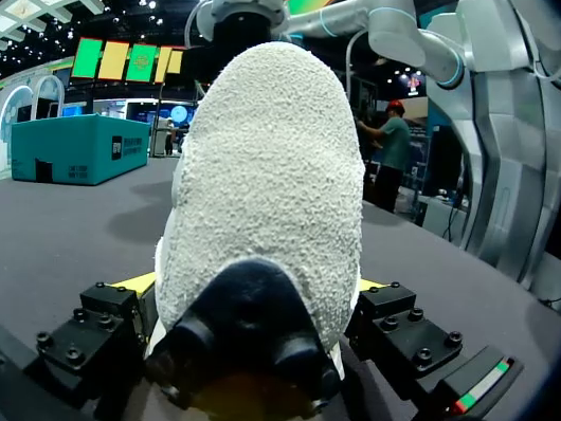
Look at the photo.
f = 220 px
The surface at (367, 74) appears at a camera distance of 4.078 meters.
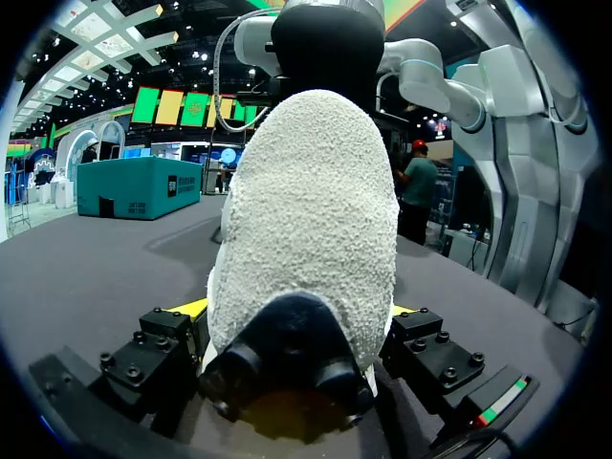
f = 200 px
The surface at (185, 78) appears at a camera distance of 3.705 meters.
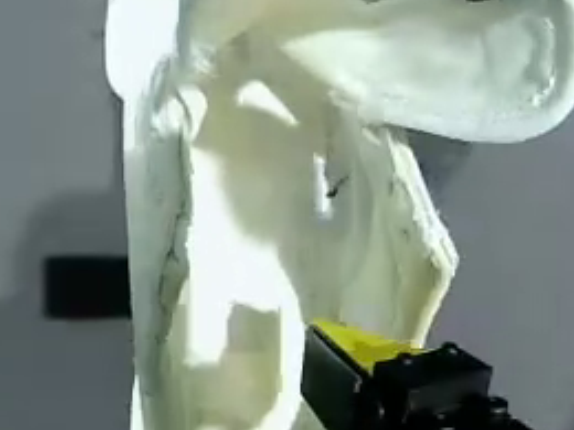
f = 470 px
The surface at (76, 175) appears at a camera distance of 0.189 meters.
